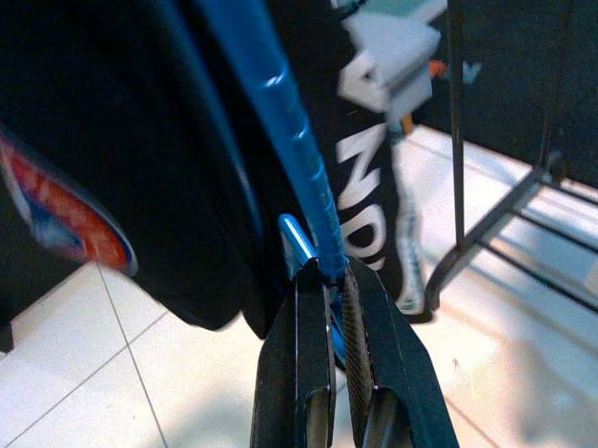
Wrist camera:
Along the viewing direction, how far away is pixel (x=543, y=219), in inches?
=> 35in
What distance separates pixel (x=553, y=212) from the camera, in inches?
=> 35in
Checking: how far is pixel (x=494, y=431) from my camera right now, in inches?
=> 27in
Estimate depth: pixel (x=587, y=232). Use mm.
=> 846mm
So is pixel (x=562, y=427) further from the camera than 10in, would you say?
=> yes
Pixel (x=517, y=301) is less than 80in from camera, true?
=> yes
